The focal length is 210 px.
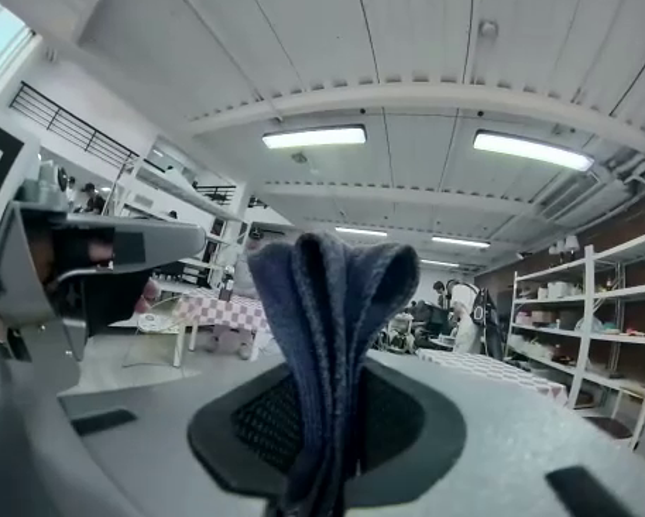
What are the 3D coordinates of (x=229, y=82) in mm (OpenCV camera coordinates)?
(-1020, -1859, 1742)

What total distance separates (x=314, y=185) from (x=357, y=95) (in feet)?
7.636

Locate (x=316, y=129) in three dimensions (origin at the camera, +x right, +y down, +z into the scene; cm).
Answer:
(-6.4, -128.9, 189.8)

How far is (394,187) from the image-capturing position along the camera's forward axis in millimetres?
3293

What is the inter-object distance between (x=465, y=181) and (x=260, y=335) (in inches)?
129.54

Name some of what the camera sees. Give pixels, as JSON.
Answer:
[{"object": "dark blue cloth", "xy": [328, 305]}]

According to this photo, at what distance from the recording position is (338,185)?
366.8 centimetres

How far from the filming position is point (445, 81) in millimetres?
1281

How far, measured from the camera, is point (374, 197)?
3463 millimetres

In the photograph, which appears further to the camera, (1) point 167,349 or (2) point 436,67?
(1) point 167,349

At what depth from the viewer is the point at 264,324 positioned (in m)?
1.968

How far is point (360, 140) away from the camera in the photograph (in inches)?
73.77

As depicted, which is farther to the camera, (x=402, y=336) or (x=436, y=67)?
(x=402, y=336)

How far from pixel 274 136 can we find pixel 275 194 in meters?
2.160

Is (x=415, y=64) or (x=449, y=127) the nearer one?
(x=415, y=64)

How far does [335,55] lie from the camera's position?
1320 millimetres

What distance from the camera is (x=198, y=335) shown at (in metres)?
2.689

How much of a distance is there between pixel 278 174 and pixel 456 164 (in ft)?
9.616
